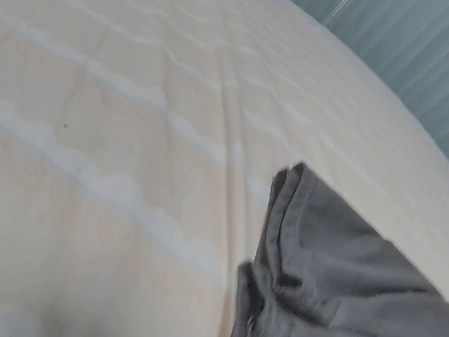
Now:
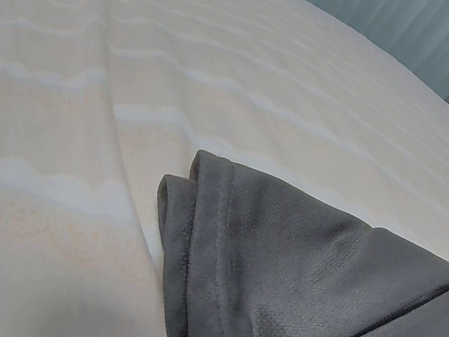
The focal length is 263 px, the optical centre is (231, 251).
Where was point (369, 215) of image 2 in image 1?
[382, 231]
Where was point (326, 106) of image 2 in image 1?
[364, 155]
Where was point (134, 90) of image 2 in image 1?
[255, 108]
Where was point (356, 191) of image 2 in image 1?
[376, 216]
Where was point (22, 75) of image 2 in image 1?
[183, 67]
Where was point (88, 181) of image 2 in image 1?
[238, 155]
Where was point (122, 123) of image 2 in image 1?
[252, 127]
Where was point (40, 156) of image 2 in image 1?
[209, 129]
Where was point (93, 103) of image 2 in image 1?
[234, 107]
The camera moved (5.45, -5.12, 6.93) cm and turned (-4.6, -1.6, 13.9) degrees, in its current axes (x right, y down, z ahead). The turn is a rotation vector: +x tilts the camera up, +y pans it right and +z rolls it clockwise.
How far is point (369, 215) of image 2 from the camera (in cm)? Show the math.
In image 1: (382, 231)
Lens distortion: too large to triangulate
Estimated depth ≈ 17.8 cm
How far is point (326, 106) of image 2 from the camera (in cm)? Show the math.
In image 1: (364, 155)
Lens distortion: too large to triangulate
Estimated depth ≈ 23.8 cm
